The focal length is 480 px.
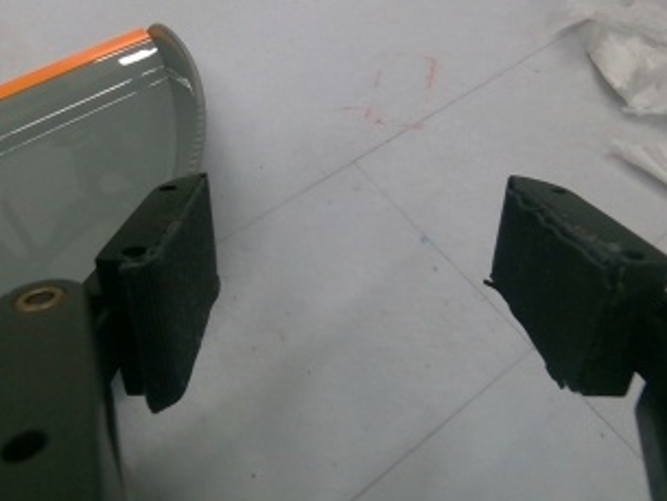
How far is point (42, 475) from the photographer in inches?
1.90

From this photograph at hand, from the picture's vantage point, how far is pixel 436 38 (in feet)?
0.727

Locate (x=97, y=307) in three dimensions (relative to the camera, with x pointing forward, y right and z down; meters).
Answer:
(0.079, -0.040, 0.010)

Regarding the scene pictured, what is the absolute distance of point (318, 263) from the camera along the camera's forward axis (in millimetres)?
164

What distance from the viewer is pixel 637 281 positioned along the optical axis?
0.243 feet

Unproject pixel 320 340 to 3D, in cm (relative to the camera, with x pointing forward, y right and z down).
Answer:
(15.0, -0.4, 2.8)

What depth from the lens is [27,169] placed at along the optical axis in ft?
0.610

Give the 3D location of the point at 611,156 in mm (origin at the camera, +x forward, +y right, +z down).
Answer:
(185, 108, -36)

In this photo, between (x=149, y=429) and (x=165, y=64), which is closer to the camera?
(x=149, y=429)

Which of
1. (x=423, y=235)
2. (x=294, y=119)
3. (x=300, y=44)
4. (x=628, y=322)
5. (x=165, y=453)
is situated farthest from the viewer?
(x=300, y=44)

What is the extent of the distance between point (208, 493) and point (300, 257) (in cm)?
7.8

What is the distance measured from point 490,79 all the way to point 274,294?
0.441 ft

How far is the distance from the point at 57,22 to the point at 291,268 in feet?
0.606

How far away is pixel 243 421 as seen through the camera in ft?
0.454

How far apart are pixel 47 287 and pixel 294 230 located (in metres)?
0.101

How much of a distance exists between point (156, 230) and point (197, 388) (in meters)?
0.075

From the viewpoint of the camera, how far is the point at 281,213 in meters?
0.175

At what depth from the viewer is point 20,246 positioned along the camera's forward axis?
169 millimetres

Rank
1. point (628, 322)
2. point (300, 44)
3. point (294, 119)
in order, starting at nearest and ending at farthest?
point (628, 322) < point (294, 119) < point (300, 44)

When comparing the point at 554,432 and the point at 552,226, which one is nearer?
the point at 552,226

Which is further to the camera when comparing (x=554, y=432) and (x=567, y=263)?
(x=554, y=432)

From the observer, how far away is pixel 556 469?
13.1 centimetres

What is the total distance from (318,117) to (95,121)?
93 mm
